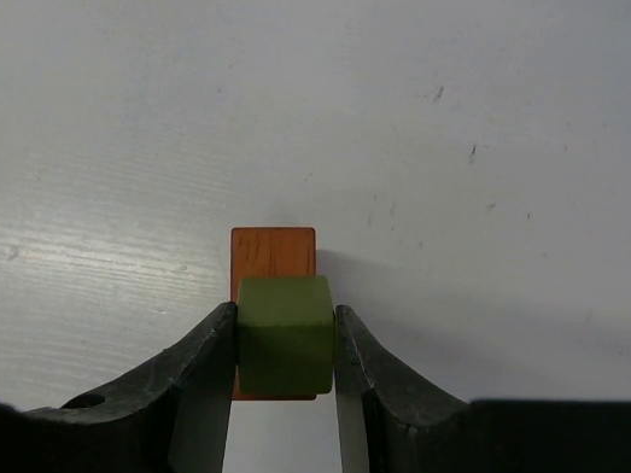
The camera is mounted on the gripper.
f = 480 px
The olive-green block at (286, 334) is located 1.2 cm from the end effector's fingertips.
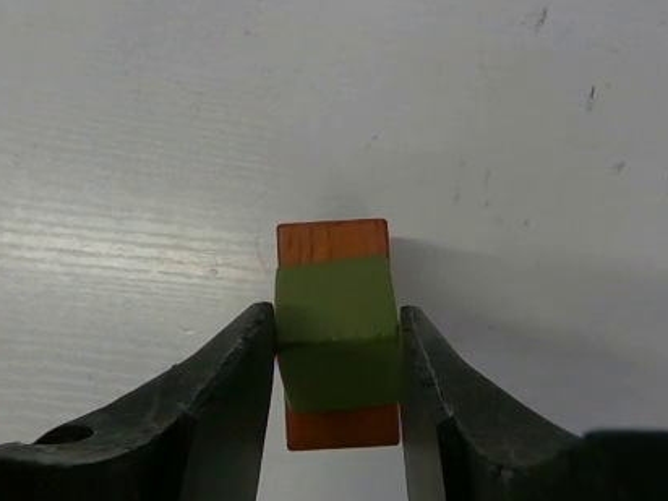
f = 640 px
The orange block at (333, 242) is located 2.4 cm from the end effector's fingertips.
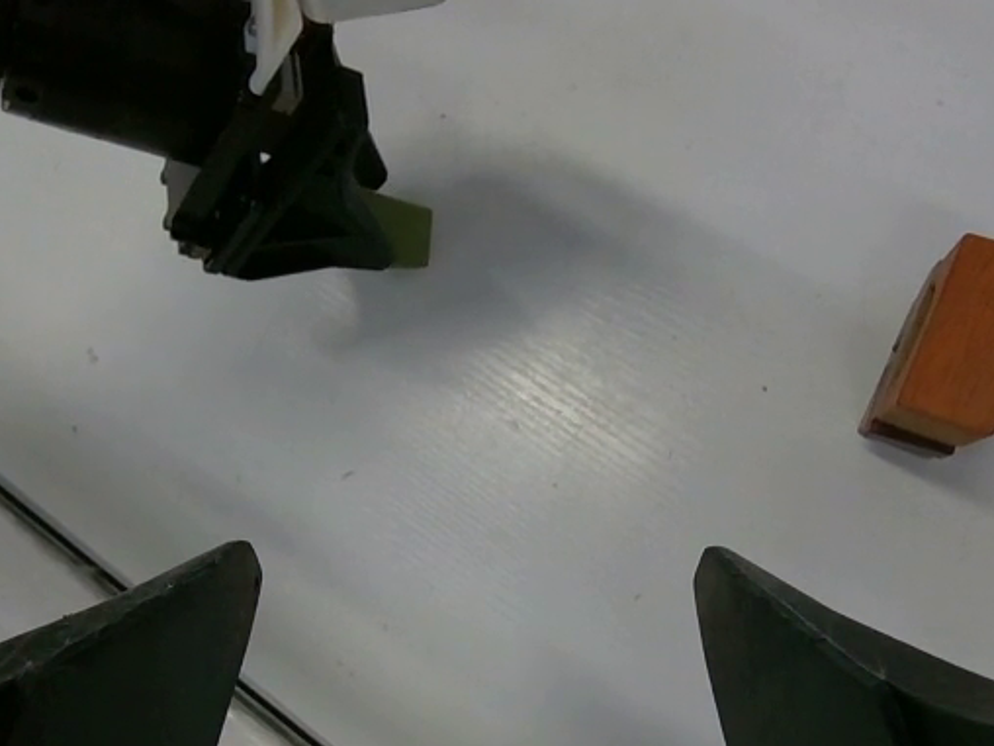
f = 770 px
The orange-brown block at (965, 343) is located 18.4 cm from the end effector's fingertips.
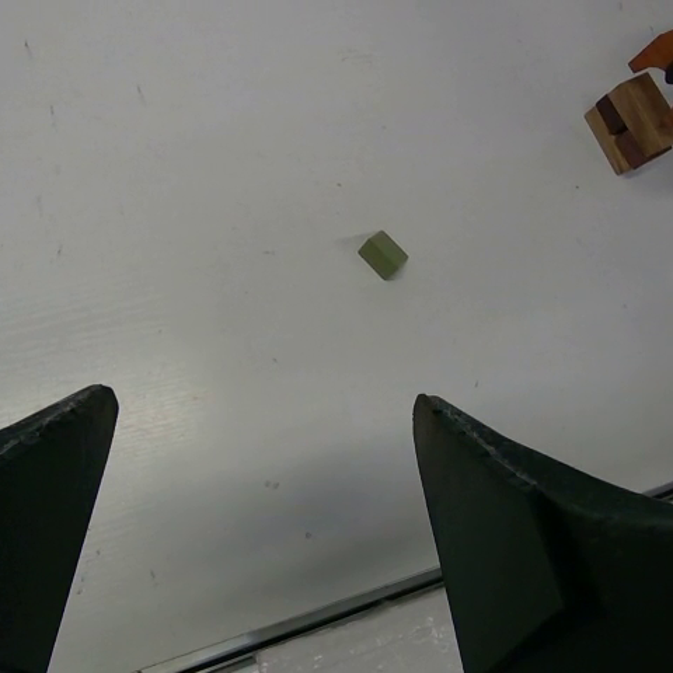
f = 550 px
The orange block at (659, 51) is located 42.6 cm from the end effector's fingertips.
